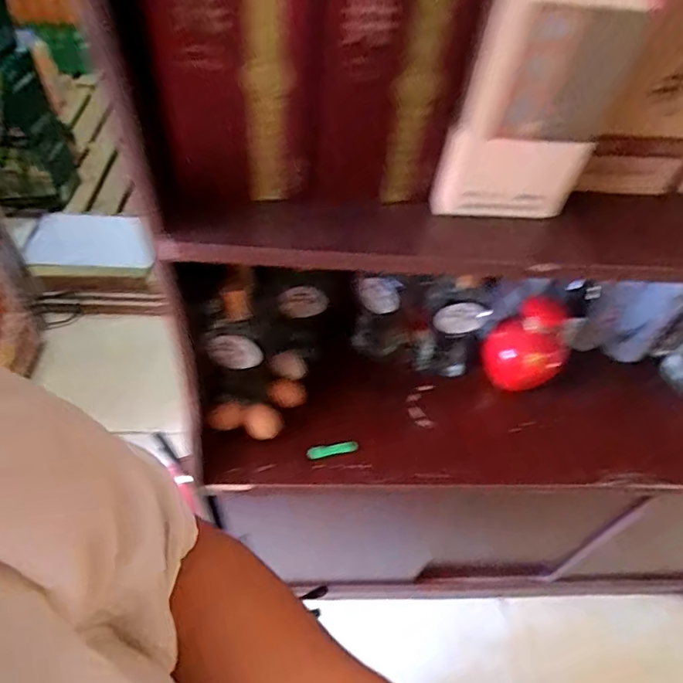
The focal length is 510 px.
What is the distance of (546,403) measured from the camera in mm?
959

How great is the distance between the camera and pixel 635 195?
600 millimetres

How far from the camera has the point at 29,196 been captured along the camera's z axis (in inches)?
81.68

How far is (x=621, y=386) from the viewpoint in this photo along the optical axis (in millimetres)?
939

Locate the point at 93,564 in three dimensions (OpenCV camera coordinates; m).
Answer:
(-0.098, 0.088, 0.201)

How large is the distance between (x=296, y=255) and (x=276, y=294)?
0.267 m

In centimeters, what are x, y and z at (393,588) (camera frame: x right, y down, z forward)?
(12.6, 59.7, 122.6)

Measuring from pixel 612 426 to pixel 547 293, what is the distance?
1.027ft

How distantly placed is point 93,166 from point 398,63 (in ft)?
7.212

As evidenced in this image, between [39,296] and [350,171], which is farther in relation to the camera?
[39,296]

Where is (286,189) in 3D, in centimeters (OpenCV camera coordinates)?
(-5.9, -16.3, 54.5)

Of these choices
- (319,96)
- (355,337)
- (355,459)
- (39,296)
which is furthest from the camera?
(39,296)

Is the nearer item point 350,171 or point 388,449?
point 350,171

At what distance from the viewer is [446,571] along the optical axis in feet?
3.912

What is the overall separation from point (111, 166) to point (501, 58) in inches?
83.48

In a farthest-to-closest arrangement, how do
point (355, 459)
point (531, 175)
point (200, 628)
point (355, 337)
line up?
point (355, 337) > point (355, 459) > point (531, 175) > point (200, 628)

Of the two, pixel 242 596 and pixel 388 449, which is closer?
pixel 242 596

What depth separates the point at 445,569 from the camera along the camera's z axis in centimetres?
118.6

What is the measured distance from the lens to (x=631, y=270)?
21.48 inches

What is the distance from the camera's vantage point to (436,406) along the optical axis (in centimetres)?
85.6

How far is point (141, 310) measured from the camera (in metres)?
1.883

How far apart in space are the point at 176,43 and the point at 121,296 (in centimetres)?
160.6

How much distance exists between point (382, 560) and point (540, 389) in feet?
1.697
